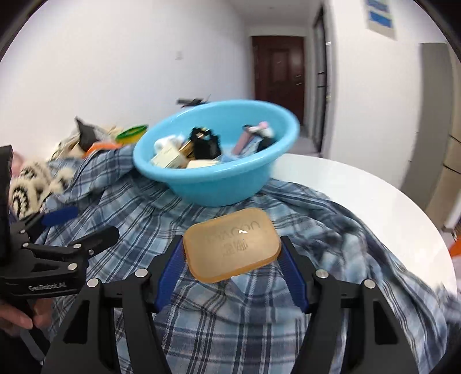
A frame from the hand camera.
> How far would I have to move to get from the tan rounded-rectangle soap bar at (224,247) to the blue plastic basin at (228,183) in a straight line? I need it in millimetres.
149 mm
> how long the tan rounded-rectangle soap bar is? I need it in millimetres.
59 mm
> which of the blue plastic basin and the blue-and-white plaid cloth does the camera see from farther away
the blue plastic basin
